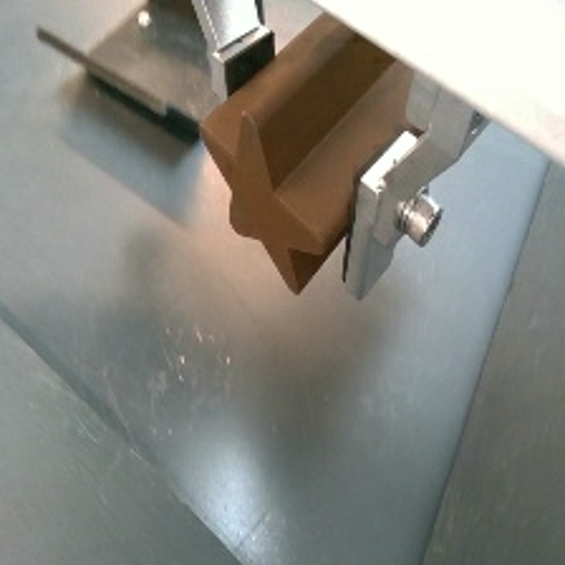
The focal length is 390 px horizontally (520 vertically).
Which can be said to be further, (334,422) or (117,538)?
(334,422)

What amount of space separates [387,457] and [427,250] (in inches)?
3.77

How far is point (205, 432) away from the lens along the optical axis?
18.8cm

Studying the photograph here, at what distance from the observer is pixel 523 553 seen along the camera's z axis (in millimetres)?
131

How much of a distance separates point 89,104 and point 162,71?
0.187ft

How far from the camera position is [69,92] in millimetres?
299

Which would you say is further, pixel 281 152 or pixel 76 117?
pixel 76 117

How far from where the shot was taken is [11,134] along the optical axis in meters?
0.28

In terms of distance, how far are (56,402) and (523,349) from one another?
0.700 ft

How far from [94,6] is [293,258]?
1.071 ft

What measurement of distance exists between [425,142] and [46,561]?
149 millimetres

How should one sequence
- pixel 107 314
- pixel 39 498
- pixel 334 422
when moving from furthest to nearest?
1. pixel 107 314
2. pixel 334 422
3. pixel 39 498

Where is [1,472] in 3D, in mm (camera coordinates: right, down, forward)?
(-103, 52, 143)

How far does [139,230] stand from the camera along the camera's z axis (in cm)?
24.1

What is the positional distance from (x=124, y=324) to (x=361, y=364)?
127 millimetres

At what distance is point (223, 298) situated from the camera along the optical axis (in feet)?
0.72

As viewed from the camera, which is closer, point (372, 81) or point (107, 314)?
point (372, 81)

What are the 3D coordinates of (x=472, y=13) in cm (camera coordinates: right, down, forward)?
(3.1, -3.3, 6.3)

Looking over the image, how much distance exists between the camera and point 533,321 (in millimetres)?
184

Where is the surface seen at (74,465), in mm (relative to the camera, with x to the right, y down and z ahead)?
(-83, 55, 157)

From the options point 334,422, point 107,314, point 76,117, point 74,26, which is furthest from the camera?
point 74,26

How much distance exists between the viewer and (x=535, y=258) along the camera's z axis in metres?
0.21

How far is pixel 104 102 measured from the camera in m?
0.29
